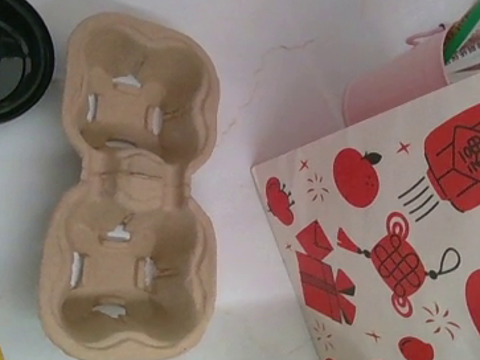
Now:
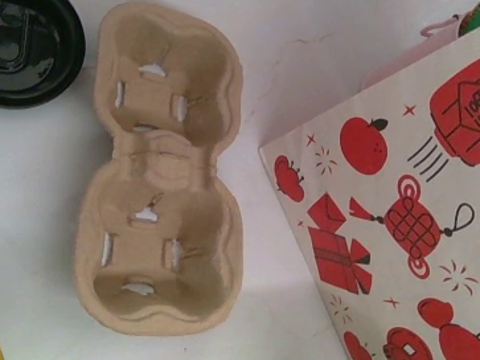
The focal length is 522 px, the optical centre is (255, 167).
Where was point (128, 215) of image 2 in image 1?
[100, 234]
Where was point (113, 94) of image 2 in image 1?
[83, 110]
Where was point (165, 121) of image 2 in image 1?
[140, 134]
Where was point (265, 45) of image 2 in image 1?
[246, 52]
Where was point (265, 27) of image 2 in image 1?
[246, 33]
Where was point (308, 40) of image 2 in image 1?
[291, 46]
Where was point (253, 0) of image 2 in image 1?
[234, 5]
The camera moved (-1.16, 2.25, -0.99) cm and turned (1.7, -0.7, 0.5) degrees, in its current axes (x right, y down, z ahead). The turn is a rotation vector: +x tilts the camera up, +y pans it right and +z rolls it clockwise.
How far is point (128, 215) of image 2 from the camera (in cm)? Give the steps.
Match in image 1: (100, 234)
Lens distortion: small
With the camera's turn undone = (100, 234) rotated by (-1.7, 0.7, -0.5) degrees = (107, 251)
Parallax in y = 251 − 215 = 36 px
Pixels from centre = 251 − 167 = 84 px
Depth = (focal length × move down − pixels from centre × move ahead) / parallax = (522 × 2.25 − 84 × (-0.99)) / 36 = (1174.5 − (-83.16)) / 36 = 1257.66 / 36 = 34.9 cm
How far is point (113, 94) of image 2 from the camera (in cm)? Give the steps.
Match in image 1: (83, 110)
Lens distortion: small
With the camera's turn undone = (83, 110) rotated by (-1.7, 0.7, -0.5) degrees = (90, 127)
Parallax in y = 127 − 94 = 33 px
Pixels from centre = 127 − 167 = -40 px
Depth = (focal length × move down − pixels from centre × move ahead) / parallax = (522 × 2.25 − (-40) × (-0.99)) / 33 = (1174.5 − 39.6) / 33 = 1134.9 / 33 = 34.4 cm
